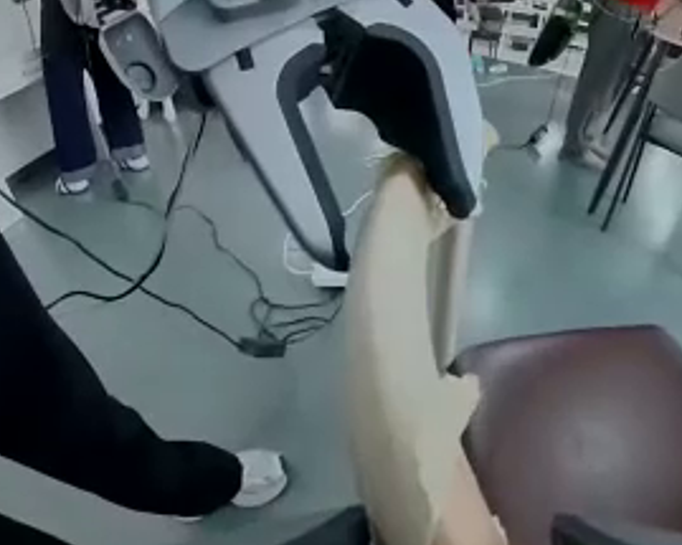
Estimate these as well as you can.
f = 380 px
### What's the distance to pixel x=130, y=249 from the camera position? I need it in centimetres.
153.9

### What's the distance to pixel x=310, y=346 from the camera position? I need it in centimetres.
103.2

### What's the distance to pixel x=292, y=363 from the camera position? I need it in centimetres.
99.9

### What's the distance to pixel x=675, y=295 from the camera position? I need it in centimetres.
97.8

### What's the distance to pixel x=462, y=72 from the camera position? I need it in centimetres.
17.0

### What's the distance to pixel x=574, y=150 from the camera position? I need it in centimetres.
167.9

